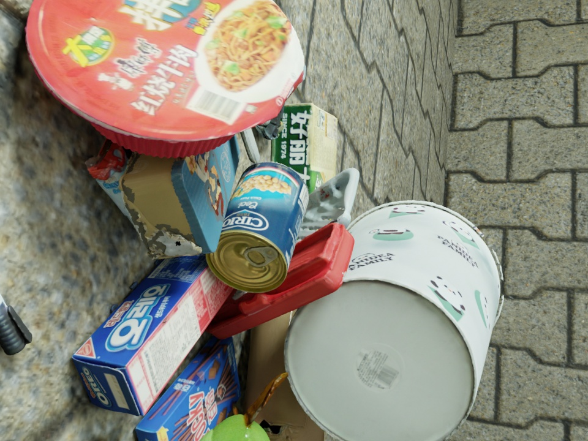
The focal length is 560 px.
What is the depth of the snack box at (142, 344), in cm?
51.4
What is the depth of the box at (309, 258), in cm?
60.0
